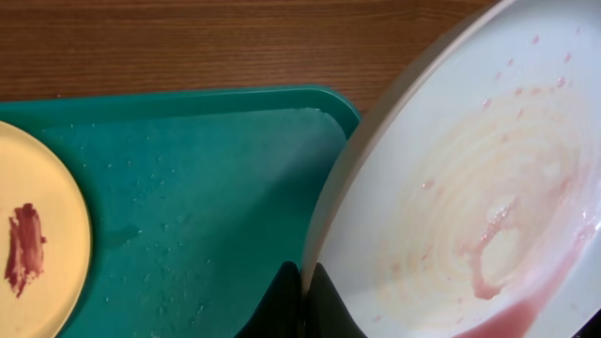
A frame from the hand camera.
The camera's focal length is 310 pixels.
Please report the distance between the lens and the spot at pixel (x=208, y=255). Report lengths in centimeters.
Roughly 24 centimeters

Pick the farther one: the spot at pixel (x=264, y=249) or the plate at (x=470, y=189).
The spot at pixel (x=264, y=249)

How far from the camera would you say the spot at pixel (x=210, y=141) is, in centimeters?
Roughly 25 centimeters

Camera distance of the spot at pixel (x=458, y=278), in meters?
Roughly 0.12 meters

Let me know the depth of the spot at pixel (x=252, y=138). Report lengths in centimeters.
Roughly 25 centimeters

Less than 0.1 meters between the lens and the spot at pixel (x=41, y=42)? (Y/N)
N

